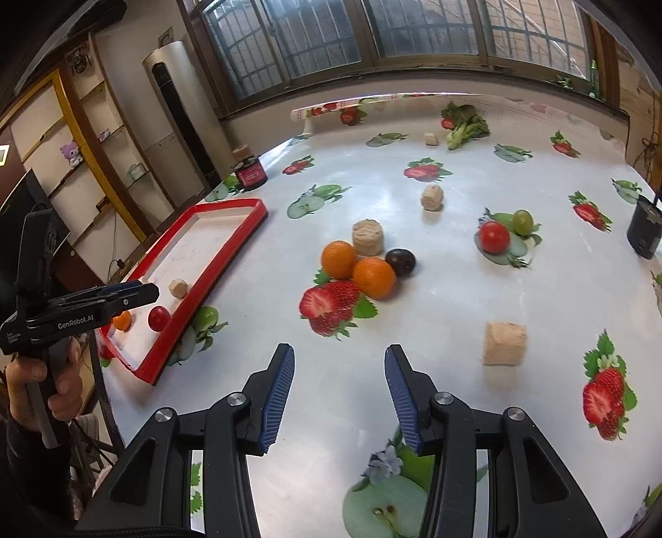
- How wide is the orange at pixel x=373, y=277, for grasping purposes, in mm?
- Around 37 millimeters across.
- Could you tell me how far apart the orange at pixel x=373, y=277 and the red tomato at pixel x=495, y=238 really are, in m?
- Just about 0.124 meters.
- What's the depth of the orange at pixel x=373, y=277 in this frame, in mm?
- About 201 millimeters from the camera.
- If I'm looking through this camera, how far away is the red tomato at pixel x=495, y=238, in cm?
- 20.1 centimeters.
